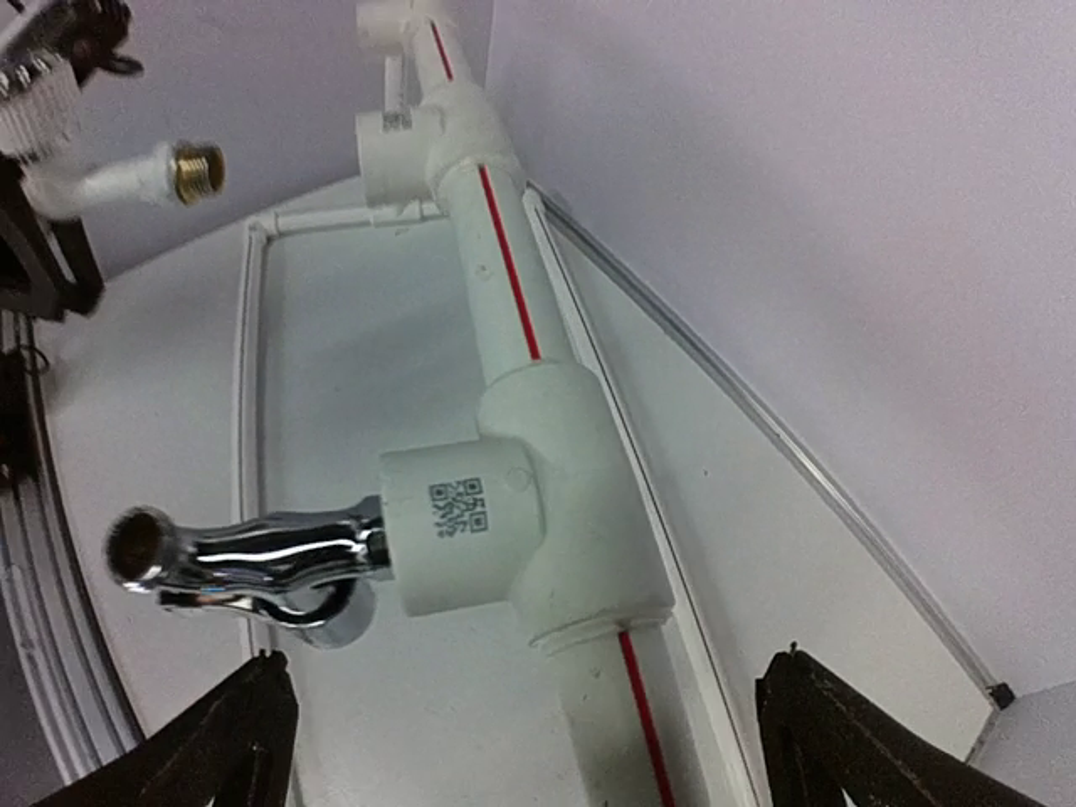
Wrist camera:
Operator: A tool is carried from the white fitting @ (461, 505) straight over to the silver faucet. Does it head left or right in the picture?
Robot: left
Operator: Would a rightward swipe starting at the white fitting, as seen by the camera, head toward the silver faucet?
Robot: no
